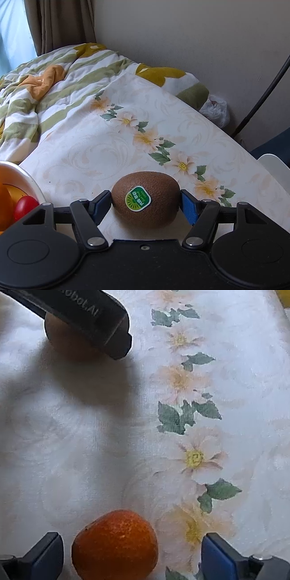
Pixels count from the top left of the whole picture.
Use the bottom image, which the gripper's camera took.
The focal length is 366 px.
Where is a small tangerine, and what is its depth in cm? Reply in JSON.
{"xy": [115, 548], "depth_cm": 12.2}
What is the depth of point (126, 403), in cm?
21.1
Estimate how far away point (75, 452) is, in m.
0.193
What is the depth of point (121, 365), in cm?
22.9
